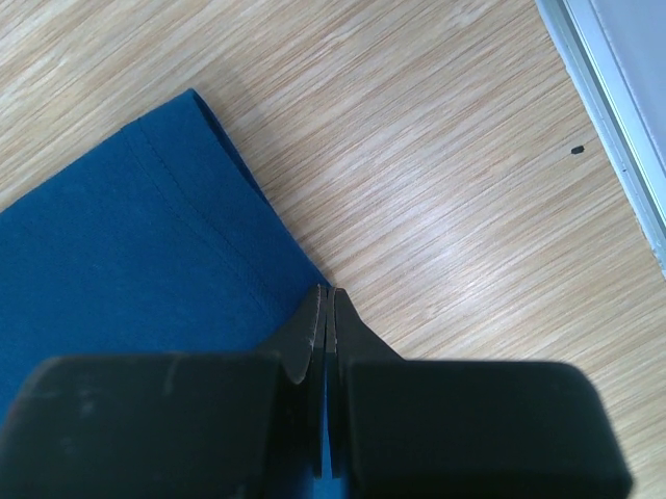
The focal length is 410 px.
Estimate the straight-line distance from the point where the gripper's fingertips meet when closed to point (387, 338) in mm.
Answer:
32

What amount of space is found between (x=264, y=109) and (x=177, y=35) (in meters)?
0.036

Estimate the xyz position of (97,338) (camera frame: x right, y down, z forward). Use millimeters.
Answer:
(-93, 35, 158)

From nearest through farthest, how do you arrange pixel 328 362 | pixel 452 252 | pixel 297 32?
pixel 328 362 → pixel 297 32 → pixel 452 252

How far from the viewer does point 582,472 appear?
29 mm

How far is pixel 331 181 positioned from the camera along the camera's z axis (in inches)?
5.73

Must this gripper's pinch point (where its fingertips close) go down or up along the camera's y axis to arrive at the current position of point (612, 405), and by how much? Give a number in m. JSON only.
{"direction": "down", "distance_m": 0.050}

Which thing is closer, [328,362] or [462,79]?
[328,362]

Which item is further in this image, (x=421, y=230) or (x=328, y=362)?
(x=421, y=230)

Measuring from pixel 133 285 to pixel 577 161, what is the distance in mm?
170

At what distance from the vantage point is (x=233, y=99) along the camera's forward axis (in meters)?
0.138

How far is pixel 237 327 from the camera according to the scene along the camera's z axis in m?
0.160

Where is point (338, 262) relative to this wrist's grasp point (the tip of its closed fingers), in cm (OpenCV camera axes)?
(0.4, -1.3, 0.4)

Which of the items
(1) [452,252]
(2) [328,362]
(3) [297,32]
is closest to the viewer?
(2) [328,362]

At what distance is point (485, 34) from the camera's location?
0.444 feet

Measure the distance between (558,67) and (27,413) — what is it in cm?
16.5

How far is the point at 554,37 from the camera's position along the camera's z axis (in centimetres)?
13.6

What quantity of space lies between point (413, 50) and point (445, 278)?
8.2 cm

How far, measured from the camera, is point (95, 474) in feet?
0.095

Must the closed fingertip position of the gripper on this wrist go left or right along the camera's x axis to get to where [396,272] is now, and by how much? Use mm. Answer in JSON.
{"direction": "right", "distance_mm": 26}

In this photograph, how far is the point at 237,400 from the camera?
33 mm

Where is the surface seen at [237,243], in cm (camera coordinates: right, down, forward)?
(-3.5, -0.2, 14.9)

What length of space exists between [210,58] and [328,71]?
39 mm

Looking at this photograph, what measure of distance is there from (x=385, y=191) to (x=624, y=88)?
133 mm

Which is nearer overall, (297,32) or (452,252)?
(297,32)

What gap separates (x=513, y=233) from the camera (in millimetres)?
153

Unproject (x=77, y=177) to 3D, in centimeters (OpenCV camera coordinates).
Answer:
(-8.7, -2.4, 13.7)
